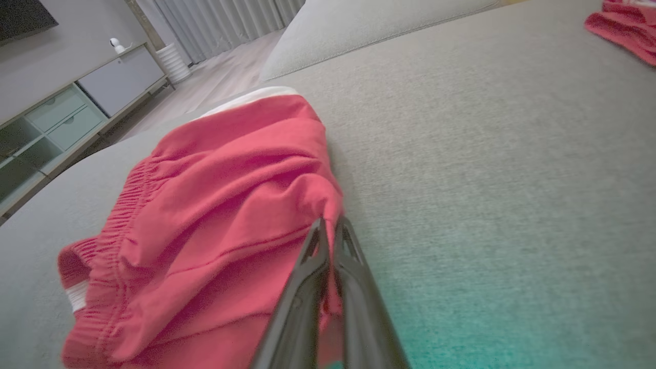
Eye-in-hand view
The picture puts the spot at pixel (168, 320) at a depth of eleven centimetres.
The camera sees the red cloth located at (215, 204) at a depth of thirteen centimetres.
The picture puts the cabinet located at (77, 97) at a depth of one hundred seventy-three centimetres.
